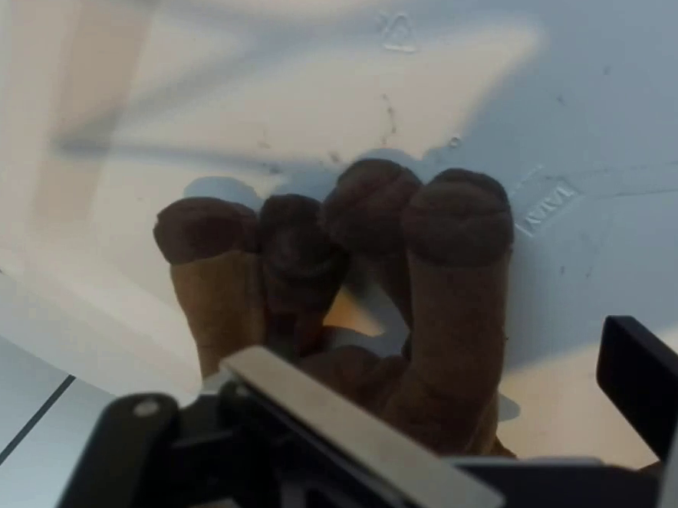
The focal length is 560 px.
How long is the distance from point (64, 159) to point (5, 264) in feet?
0.260

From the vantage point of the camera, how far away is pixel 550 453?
0.237 meters

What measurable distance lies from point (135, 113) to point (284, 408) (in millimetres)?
129

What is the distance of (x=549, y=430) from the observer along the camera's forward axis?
0.749 ft

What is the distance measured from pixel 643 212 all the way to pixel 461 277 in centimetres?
5.6

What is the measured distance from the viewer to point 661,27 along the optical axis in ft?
0.424

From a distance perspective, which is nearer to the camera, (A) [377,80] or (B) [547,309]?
(A) [377,80]

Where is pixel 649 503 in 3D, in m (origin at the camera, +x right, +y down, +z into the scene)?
(0.047, 0.038, 0.084)

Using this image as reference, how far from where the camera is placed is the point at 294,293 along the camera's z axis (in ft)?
0.615

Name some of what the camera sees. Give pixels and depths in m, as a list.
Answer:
- brown plush toy [454,345]: 0.154 m

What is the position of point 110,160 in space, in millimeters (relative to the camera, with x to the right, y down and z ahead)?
(-83, -34, 204)

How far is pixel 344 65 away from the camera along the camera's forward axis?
0.158 metres

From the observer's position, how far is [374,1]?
145 mm

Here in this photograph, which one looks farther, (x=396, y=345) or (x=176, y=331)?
(x=176, y=331)

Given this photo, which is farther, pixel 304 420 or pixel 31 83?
pixel 31 83

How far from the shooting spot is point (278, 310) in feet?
0.631

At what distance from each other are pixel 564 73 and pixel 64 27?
14.6cm

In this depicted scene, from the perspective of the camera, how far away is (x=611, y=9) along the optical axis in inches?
5.13
